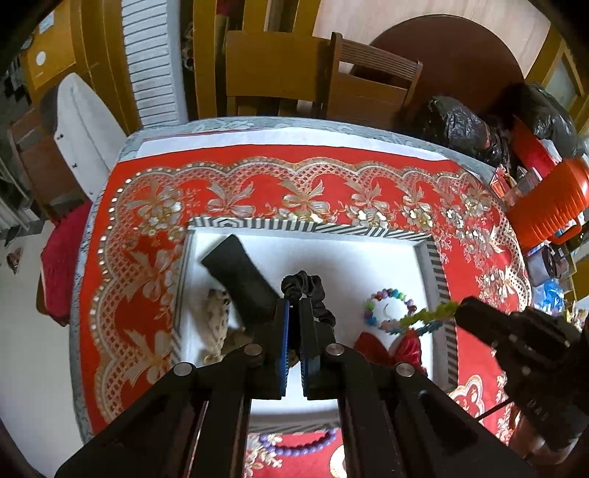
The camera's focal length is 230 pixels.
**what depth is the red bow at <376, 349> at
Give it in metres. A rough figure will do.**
About 0.22m from the camera.

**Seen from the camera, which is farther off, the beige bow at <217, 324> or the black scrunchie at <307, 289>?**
It would be the beige bow.

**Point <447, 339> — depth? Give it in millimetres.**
Close to 236mm.

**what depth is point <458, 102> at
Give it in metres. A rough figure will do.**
0.55m from the camera.

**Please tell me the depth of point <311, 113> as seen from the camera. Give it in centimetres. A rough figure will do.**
The camera is 80cm from point <311, 113>.

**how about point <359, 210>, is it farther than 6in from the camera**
yes

